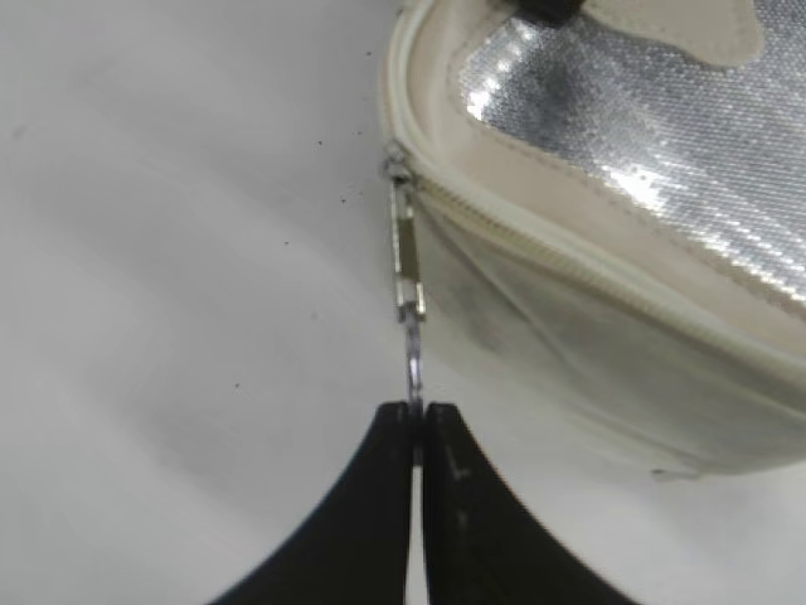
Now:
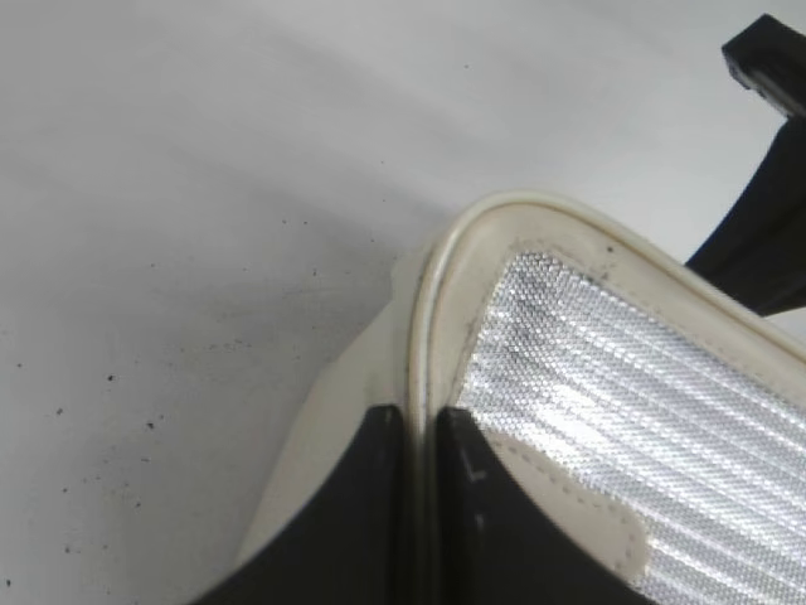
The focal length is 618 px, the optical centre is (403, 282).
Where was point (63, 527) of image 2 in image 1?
[305, 135]
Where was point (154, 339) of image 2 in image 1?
[387, 33]
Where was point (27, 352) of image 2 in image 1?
[303, 29]
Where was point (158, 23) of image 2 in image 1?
out of view
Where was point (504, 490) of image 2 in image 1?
on the gripper
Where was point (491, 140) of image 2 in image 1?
out of view
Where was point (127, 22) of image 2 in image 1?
out of view
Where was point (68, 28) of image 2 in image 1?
out of view
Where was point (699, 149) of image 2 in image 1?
out of view
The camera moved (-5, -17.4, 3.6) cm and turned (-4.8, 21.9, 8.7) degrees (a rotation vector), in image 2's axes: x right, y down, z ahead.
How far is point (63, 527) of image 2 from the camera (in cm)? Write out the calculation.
In image 1: (305, 135)
Lens distortion: small
With the camera's turn undone = (305, 135) rotated by (4.8, -21.9, -8.7) degrees = (-4, 90)
Parallax in y = 90 − 527 = -437 px
Pixels from centre = 90 − 282 = -192 px
Depth = (focal length × move down − pixels from centre × move ahead) / parallax = (618 × (-17.4) − (-192) × 3.6) / (-437) = (-10753.2 − (-691.2)) / (-437) = -10062 / (-437) = 23.0 cm
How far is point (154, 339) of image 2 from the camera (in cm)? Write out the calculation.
In image 1: (387, 33)
Lens distortion: small
With the camera's turn undone = (387, 33) rotated by (4.8, -21.9, -8.7) degrees = (81, -34)
Parallax in y = -34 − 339 = -373 px
Pixels from centre = -34 − 282 = -316 px
Depth = (focal length × move down − pixels from centre × move ahead) / parallax = (618 × (-17.4) − (-316) × 3.6) / (-373) = (-10753.2 − (-1137.6)) / (-373) = -9615.6 / (-373) = 25.8 cm
